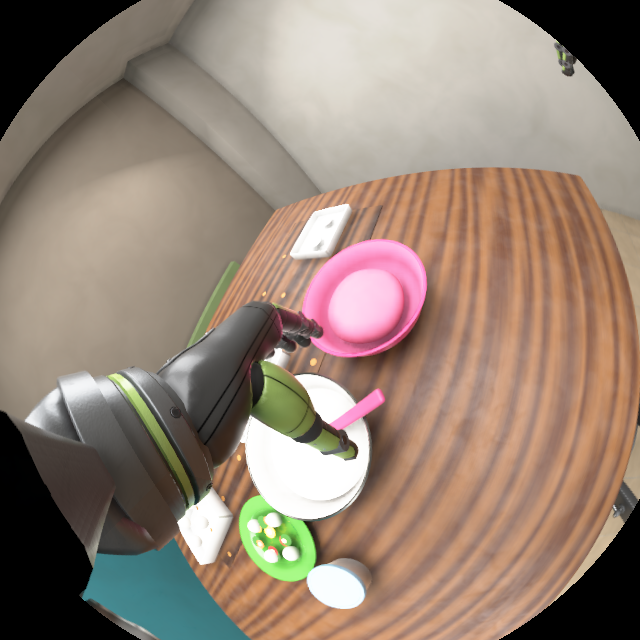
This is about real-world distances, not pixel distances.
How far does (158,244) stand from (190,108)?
1048 mm

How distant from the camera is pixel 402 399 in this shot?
326 millimetres

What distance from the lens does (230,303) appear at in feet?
2.70

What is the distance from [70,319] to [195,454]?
1.66 meters

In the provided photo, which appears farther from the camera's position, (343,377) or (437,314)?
(343,377)

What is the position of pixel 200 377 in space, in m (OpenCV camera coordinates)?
(-0.043, 0.020, 0.069)

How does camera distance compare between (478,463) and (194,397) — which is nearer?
(194,397)

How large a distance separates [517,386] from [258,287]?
750 mm

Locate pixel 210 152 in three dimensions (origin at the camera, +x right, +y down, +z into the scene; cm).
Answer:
(-86.5, -132.3, 124.0)

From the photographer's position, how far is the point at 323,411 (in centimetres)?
35.5

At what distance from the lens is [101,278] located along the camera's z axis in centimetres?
88.2

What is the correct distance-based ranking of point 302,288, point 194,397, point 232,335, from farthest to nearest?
point 302,288 > point 232,335 > point 194,397

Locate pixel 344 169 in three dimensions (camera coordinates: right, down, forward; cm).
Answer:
(20.8, -127.9, 157.0)

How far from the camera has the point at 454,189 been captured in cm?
44.2

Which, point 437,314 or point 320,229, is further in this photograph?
point 320,229

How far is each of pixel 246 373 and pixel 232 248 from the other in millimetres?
1742

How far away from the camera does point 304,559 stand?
236 millimetres

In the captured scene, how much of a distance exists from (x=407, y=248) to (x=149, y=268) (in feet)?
4.99

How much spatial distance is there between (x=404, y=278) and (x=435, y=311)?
3.44 inches

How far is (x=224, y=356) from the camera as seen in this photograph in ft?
0.27

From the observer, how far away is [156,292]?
3.934ft

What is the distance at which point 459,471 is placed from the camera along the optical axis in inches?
8.66

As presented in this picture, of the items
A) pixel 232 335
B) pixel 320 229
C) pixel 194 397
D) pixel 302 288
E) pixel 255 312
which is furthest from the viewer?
pixel 320 229
